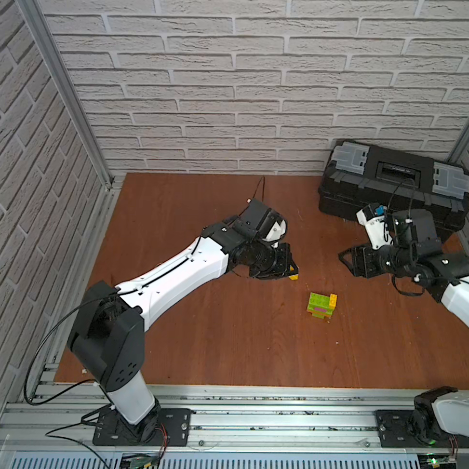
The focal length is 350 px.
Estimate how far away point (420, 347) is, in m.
0.873
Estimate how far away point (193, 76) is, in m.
0.973
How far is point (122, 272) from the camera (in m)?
1.000
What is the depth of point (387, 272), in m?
0.689
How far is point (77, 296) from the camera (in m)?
0.969
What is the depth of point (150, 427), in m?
0.668
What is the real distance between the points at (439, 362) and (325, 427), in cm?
32.8
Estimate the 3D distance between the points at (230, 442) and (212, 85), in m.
0.895
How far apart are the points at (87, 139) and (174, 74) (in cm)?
36.3
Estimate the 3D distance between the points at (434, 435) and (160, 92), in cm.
105.8
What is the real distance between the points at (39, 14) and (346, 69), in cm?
78.0
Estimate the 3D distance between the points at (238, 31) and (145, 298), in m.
0.707
